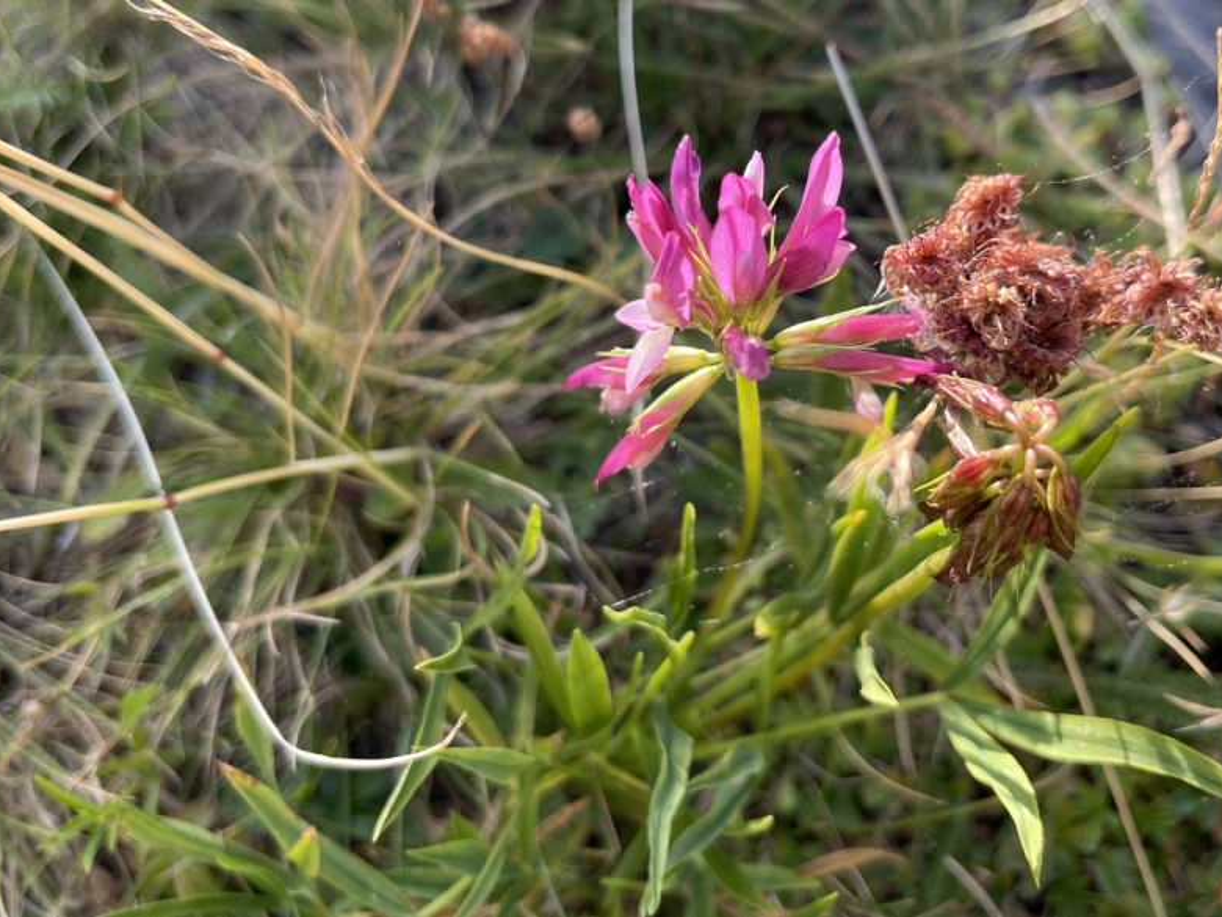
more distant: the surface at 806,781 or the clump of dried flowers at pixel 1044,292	the surface at 806,781
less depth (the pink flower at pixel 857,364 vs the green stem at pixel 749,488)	the pink flower
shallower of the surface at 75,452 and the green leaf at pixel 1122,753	the green leaf at pixel 1122,753
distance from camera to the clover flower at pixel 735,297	13.9 centimetres
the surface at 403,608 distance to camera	22.9 centimetres
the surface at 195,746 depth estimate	22.8 centimetres
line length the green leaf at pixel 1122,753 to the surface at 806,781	8.2 centimetres
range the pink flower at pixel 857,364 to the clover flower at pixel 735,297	1.7 centimetres
